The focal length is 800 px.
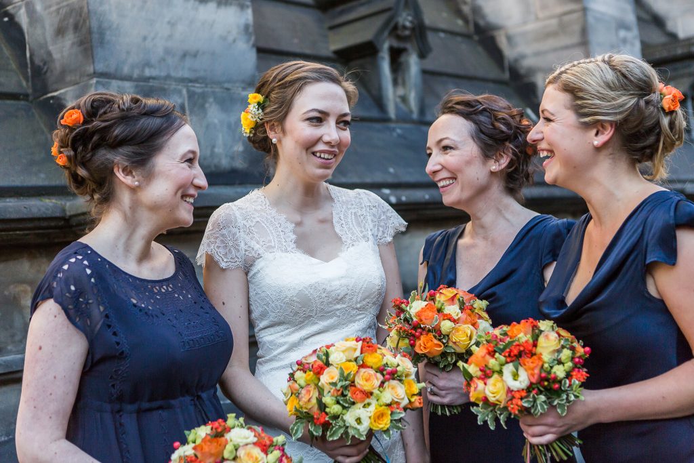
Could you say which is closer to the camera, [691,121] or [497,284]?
[497,284]

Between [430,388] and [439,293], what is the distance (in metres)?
0.41

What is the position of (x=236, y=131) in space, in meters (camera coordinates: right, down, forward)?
(-0.71, -0.65, 5.14)

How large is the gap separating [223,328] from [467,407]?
4.04 ft

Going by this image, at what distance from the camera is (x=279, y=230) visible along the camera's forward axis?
369 cm

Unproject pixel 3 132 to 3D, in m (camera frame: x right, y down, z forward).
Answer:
(-2.02, -0.58, 4.69)

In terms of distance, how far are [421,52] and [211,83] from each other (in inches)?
119

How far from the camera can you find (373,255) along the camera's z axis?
12.6ft

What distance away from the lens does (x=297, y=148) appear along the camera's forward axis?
3723 millimetres

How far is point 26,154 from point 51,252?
0.63m

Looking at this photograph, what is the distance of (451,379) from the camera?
3.32 metres

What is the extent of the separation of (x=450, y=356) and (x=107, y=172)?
1540 millimetres

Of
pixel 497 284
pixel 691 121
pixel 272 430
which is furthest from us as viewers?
pixel 691 121

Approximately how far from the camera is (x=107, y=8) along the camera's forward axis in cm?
463

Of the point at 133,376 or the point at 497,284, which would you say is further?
the point at 497,284

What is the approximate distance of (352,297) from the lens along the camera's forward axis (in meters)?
3.67

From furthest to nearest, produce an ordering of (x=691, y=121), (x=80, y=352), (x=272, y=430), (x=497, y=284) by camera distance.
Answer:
(x=691, y=121) > (x=272, y=430) > (x=497, y=284) > (x=80, y=352)

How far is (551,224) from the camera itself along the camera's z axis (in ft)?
12.5

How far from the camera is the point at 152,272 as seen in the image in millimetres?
3131

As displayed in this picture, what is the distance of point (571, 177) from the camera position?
3188mm

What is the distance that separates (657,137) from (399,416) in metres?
1.49

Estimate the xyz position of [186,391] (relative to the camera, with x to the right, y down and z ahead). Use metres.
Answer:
(-0.61, 0.61, 3.04)

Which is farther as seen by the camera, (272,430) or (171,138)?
(272,430)
